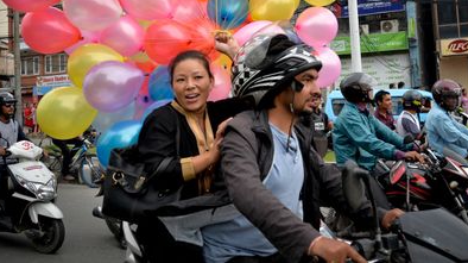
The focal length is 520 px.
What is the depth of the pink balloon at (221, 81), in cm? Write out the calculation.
Endpoints: (215, 61), (212, 101)
Real span ≈ 29.9 cm
Apparent span = √((215 − 212)² + (101 − 61)²) = 40 px
Distance = focal length × real span / apparent span = 520 × 29.9 / 40 = 388.7 cm
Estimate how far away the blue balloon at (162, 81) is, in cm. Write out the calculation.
Endpoints: (160, 65), (160, 100)
Real span ≈ 27.0 cm
Apparent span = 100 − 65 = 35 px
Distance = focal length × real span / apparent span = 520 × 27.0 / 35 = 401.1 cm
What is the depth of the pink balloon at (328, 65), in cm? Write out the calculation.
Endpoints: (326, 47), (327, 88)
Real span ≈ 39.8 cm
Apparent span = √((327 − 326)² + (88 − 47)²) = 41 px
Distance = focal length × real span / apparent span = 520 × 39.8 / 41 = 504.8 cm
